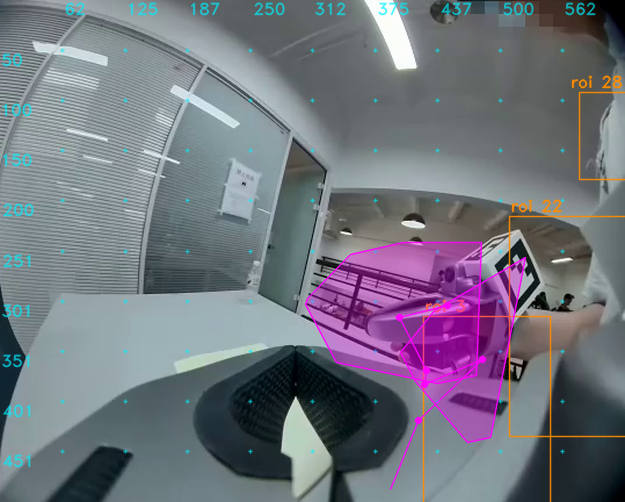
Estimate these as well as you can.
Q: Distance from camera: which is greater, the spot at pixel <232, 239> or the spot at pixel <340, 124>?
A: the spot at pixel <340, 124>
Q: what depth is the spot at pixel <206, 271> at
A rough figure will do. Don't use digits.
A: one hundred twenty-nine centimetres
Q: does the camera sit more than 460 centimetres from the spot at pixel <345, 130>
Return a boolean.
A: false
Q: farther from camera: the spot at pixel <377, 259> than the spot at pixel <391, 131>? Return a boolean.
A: true
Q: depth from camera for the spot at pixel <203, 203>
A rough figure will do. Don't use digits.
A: one hundred seventeen centimetres
